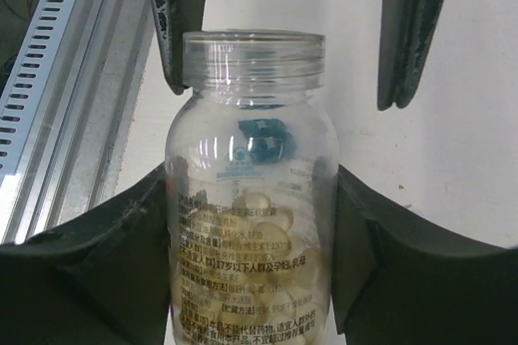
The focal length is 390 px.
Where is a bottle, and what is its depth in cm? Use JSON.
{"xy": [253, 147], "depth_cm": 9.5}
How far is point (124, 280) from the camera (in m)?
0.080
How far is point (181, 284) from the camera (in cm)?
10.6
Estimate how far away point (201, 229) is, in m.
0.098
